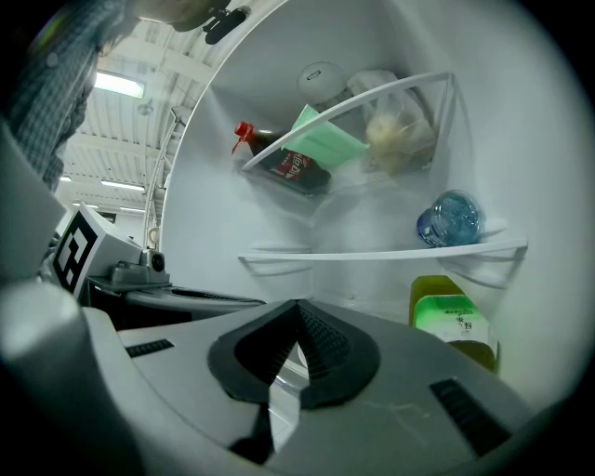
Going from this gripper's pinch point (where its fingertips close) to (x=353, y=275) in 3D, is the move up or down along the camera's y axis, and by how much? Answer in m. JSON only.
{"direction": "down", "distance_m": 0.067}

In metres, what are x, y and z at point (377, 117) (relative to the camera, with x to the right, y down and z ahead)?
(0.153, -0.228, 0.203)

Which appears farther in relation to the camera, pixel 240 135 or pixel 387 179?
pixel 387 179

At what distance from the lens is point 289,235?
0.409 metres

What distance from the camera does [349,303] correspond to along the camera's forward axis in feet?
1.289

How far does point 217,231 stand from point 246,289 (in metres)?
0.137

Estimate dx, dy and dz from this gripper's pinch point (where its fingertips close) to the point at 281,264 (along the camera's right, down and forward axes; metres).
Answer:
(-0.040, 0.025, 0.264)

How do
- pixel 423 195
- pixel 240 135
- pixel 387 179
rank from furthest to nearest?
pixel 387 179
pixel 423 195
pixel 240 135

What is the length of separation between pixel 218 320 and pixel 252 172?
1.062 feet

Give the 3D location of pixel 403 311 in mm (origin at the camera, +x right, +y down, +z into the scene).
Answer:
(277, 201, 293)

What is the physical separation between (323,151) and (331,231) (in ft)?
0.851

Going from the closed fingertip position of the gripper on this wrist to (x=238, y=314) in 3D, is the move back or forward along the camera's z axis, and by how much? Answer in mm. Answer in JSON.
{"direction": "back", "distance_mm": 27}

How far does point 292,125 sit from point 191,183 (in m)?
0.342

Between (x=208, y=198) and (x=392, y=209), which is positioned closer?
(x=208, y=198)

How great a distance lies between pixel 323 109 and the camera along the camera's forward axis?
1.014 ft

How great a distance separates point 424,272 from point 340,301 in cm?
25.3

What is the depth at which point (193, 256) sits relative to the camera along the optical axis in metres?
0.210

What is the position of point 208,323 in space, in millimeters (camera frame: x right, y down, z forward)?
(-47, 47, 59)

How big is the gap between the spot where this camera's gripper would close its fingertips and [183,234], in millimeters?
216

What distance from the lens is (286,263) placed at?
1.267ft

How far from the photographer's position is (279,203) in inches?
15.21

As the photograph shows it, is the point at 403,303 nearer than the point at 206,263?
No

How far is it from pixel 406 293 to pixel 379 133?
37.9 centimetres

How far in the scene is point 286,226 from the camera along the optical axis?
15.87 inches

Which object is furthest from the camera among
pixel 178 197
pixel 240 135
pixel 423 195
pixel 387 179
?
pixel 387 179

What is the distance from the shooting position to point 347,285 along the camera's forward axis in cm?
40.7

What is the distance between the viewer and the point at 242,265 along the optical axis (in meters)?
0.284
